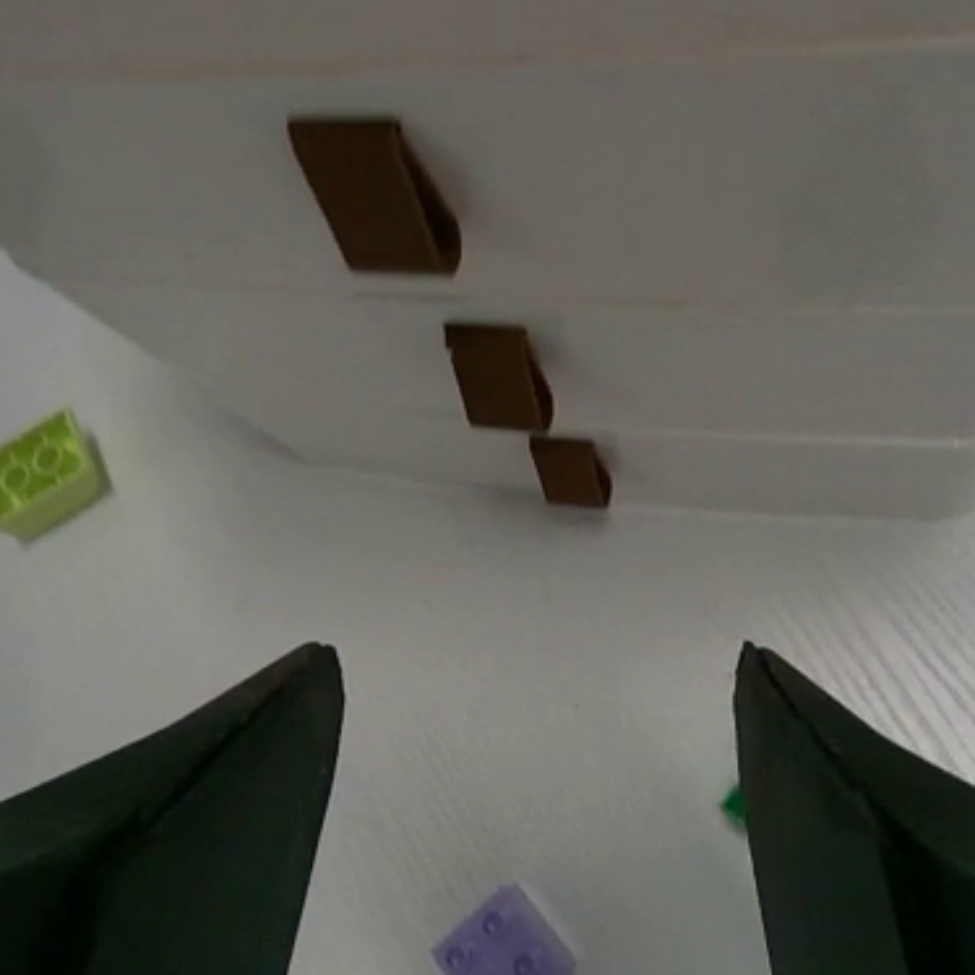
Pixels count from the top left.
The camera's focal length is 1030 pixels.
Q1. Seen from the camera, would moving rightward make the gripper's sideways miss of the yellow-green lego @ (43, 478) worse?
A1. yes

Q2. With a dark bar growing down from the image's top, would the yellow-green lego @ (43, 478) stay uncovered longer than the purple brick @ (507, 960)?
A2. no

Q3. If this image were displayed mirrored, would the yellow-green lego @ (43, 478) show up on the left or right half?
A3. right

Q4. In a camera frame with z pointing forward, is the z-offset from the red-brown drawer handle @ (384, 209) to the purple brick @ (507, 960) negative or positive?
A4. positive

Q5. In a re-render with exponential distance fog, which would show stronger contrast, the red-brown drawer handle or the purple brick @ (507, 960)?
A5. the red-brown drawer handle

